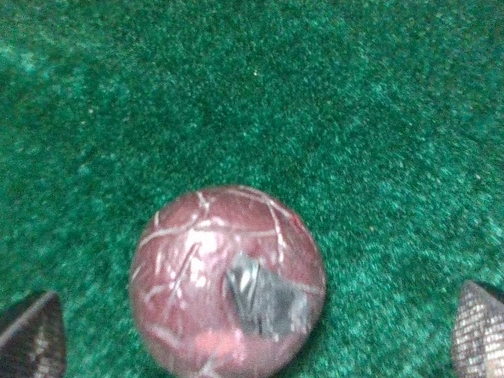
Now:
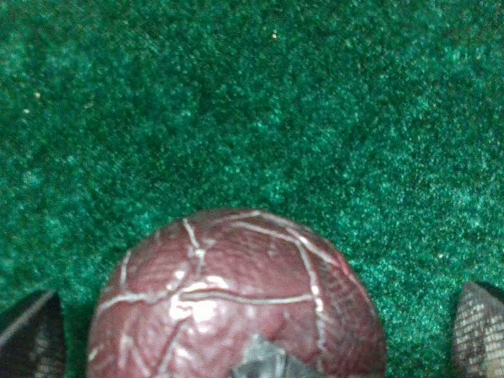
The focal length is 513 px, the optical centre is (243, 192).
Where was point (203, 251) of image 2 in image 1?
[208, 204]
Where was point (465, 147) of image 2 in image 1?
[387, 152]
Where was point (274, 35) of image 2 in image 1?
[255, 73]
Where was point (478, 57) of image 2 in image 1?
[393, 90]
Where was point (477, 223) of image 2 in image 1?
[397, 205]
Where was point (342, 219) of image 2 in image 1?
[302, 202]
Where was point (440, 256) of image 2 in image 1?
[371, 229]
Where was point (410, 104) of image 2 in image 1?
[348, 121]
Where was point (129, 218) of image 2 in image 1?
[152, 199]
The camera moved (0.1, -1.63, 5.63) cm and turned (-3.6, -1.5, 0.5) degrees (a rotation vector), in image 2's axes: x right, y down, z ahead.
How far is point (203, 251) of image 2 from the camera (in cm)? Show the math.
Same point in image 1: (208, 204)
Lens distortion: small
With the camera's turn undone = (208, 204) rotated by (3.6, 1.5, -0.5) degrees = (221, 172)
Parallax in y = 172 - 251 = -79 px
Pixels from centre = 172 - 192 = -20 px
Depth = (focal length * move down - pixels from centre * move ahead) / parallax = (513 * (-1.63) - (-20) * 5.63) / (-79) = (-836.19 - (-112.6)) / (-79) = -723.59 / (-79) = 9.2 cm
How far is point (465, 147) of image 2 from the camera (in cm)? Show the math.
Same point in image 1: (387, 152)
Lens distortion: small
With the camera's turn undone = (387, 152) rotated by (3.6, 1.5, -0.5) degrees = (402, 118)
Parallax in x = 402 - 465 = -63 px
Pixels from centre = 402 - 243 = 159 px
Depth = (focal length * move right - pixels from centre * move ahead) / parallax = (513 * 0.1 - 159 * 5.63) / (-63) = (51.3 - 895.17) / (-63) = -843.87 / (-63) = 13.4 cm
